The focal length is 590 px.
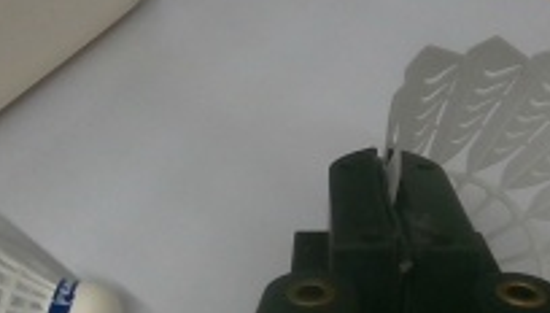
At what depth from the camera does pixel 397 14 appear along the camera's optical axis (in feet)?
1.010

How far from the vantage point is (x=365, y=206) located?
0.298ft

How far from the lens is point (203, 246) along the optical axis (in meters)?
0.239

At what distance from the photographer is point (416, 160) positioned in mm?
115

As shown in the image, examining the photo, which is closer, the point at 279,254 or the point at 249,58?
the point at 279,254

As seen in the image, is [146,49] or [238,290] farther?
[146,49]

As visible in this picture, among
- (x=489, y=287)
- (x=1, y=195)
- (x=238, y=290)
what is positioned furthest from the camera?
(x=1, y=195)

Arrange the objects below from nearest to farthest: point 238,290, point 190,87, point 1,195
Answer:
1. point 238,290
2. point 1,195
3. point 190,87

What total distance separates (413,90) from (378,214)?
8.2 cm

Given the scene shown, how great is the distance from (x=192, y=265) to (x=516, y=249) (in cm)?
12.4

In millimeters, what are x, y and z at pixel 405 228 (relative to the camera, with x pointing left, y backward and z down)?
(-19, -85, 11)

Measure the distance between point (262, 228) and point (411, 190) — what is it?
151 millimetres

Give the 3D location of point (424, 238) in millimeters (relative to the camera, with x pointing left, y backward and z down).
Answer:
(-21, -80, 11)

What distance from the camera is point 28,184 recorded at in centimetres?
26.4

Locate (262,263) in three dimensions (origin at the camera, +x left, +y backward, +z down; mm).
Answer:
(4, -231, 42)

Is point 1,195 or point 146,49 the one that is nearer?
point 1,195

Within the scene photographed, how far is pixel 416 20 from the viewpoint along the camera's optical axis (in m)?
0.304

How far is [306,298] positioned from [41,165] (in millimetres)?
223

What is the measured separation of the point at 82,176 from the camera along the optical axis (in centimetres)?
26.4

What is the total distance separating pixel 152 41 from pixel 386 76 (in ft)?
0.402

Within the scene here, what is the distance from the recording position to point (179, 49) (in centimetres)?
30.6

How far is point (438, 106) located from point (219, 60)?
15.7 centimetres

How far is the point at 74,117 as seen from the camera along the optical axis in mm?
285
